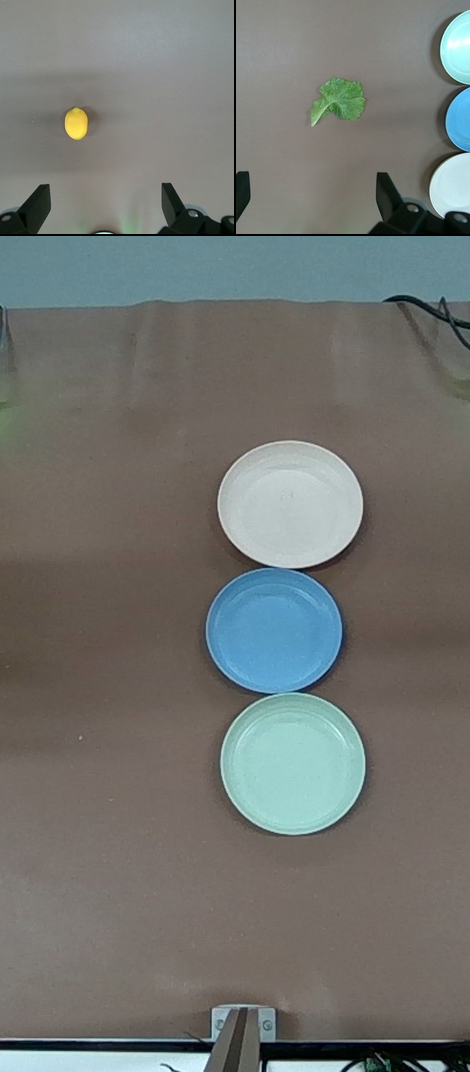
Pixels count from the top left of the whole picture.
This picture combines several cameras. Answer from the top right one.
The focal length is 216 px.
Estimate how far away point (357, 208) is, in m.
0.670
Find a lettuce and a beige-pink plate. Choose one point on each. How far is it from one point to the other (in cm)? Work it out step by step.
Lettuce: pixel (338, 100), depth ≈ 59.5 cm
Beige-pink plate: pixel (466, 186), depth ≈ 65.1 cm
Offset across the image ≈ 47.2 cm
Depth offset = 65.1 - 59.5 = 5.6 cm
Distance = √(offset across the image² + depth offset²) = √(47.2² + 5.6²) = 47.5 cm
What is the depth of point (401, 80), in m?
0.605
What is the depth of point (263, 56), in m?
0.589
